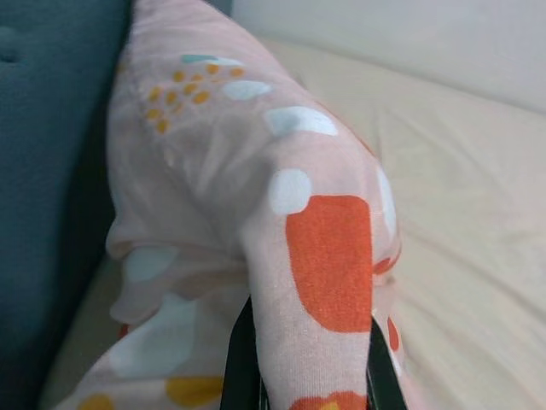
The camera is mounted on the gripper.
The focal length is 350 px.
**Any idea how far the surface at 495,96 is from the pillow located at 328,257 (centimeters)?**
101.1 centimeters

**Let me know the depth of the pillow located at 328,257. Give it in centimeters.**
7.2 centimeters

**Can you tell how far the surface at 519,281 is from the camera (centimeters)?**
50.3 centimeters

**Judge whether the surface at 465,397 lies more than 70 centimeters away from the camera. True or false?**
False

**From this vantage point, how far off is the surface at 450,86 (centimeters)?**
86.4 centimeters

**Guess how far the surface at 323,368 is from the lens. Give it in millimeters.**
62 millimeters

